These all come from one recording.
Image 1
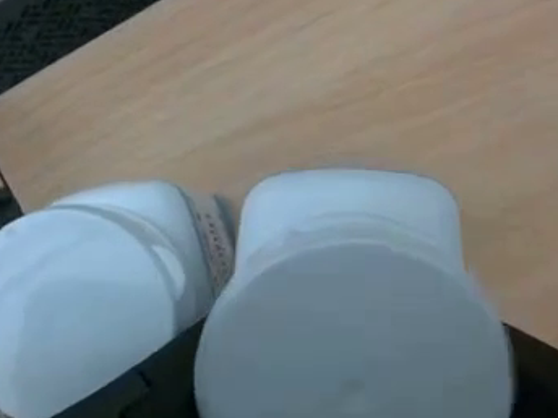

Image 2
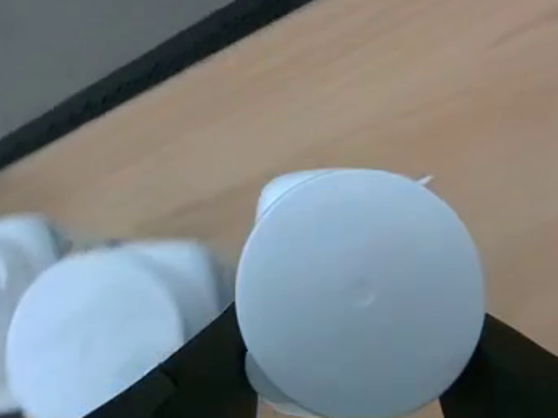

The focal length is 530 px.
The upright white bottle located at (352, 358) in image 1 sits 6.5 cm from the camera.
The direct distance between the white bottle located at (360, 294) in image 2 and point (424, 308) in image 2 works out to 1.0 cm.
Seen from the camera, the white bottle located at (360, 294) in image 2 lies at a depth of 7.5 cm.
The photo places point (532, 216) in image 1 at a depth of 16.1 cm.
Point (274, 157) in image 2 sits 19.1 cm from the camera.
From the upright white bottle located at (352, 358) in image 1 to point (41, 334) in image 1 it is 5.4 cm.
